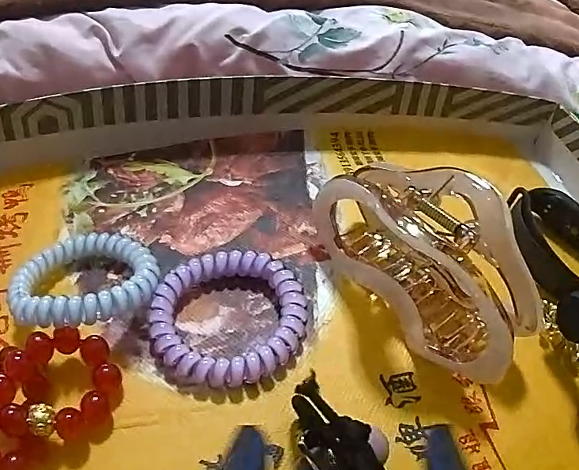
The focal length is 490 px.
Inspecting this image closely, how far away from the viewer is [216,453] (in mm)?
132

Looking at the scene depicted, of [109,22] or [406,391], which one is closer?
[406,391]

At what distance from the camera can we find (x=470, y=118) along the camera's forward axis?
0.842 feet

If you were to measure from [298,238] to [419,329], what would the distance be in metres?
0.062

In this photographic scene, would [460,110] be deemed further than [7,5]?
No

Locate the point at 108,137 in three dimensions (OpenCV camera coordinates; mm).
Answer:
(-87, -49, 220)

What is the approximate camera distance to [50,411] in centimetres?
12.2

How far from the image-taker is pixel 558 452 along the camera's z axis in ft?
0.457

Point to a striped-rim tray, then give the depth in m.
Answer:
(275, 97), 0.230 m

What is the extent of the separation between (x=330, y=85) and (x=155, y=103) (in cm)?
8.4

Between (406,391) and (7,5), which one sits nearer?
(406,391)

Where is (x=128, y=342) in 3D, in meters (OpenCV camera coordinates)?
(-0.055, 0.034, 0.154)

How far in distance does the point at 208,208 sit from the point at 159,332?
6.7 cm

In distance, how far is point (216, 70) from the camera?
477mm

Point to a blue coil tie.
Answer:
(35, 296)

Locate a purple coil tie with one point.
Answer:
(196, 366)

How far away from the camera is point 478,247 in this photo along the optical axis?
0.149 metres

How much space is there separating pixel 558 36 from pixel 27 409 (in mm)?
835

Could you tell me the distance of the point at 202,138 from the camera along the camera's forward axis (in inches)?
9.23

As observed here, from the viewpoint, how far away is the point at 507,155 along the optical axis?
0.866 ft
